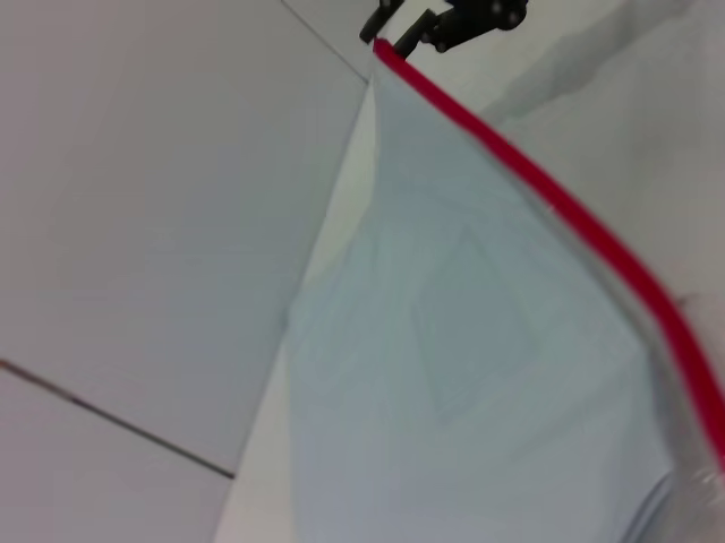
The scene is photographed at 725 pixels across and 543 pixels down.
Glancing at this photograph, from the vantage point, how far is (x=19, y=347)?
368 mm

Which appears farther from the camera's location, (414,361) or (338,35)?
(338,35)

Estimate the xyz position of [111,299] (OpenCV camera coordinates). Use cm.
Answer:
(-14.2, 1.5, 40.6)

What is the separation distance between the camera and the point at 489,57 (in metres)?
0.481

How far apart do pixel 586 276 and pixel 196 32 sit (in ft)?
1.116

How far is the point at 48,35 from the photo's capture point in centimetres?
41.5

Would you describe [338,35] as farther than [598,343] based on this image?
Yes

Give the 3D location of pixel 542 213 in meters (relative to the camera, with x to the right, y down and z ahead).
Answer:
(0.091, -0.030, 0.337)

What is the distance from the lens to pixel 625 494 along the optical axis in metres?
0.221

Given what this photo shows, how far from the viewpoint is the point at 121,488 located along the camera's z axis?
0.388 metres

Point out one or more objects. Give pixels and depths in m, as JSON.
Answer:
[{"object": "zipper", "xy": [568, 216], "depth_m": 0.319}, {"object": "bag", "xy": [453, 339], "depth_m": 0.334}]

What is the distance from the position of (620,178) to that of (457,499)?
157 mm

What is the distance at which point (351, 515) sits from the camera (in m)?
0.318

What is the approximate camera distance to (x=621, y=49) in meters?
0.365

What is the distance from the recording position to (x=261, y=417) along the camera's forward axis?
442mm

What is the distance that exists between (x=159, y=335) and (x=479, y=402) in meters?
0.213

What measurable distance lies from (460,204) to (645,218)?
13.1 centimetres

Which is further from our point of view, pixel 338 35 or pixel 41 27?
pixel 338 35
